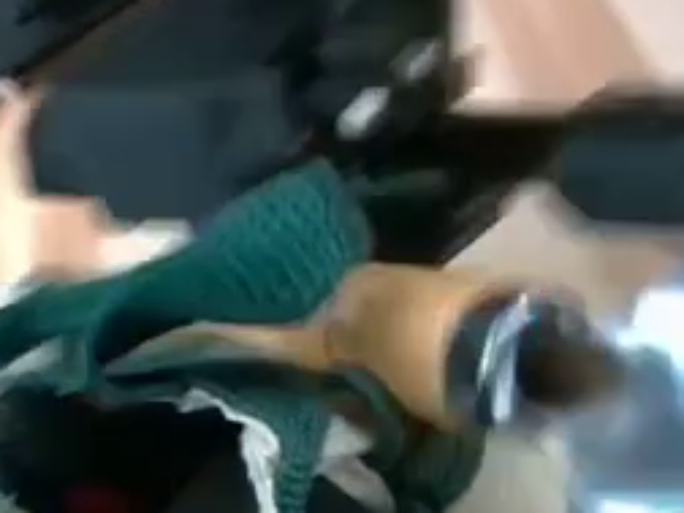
proximity winner pixel x=487, y=58 vs pixel x=495, y=245: Pixel x=495, y=245
pixel x=47, y=74 camera distance: 53.1 cm
camera depth of pixel x=318, y=479: 9.3 cm
pixel x=365, y=33 observed depth: 18.8 cm
camera range to pixel x=223, y=457: 10.0 cm
pixel x=517, y=25 depth: 38.9 cm
